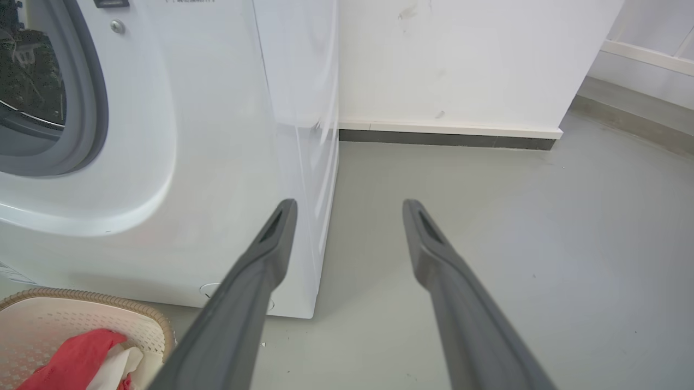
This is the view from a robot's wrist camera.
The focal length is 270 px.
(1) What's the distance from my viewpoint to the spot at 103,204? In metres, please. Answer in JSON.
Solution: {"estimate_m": 0.312}
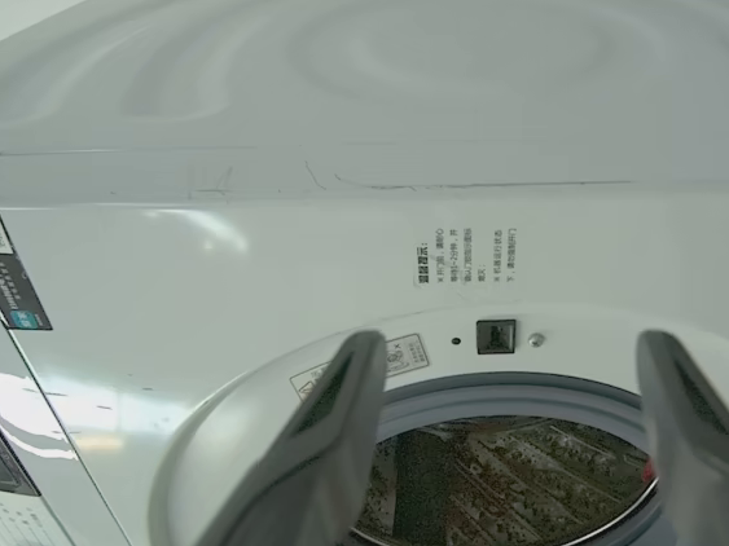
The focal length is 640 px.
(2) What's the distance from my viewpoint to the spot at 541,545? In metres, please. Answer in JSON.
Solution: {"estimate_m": 0.617}
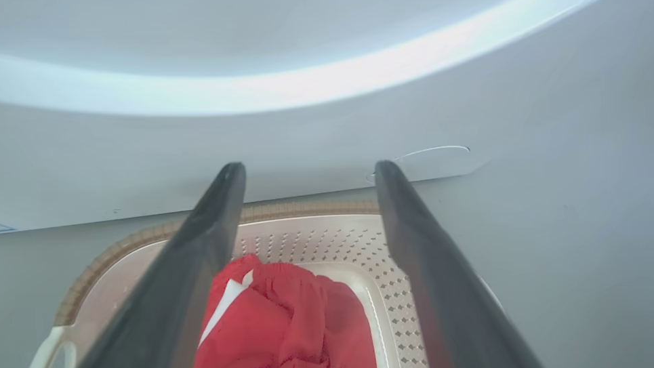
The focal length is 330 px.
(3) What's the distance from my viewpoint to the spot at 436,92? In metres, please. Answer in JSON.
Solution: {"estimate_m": 0.233}
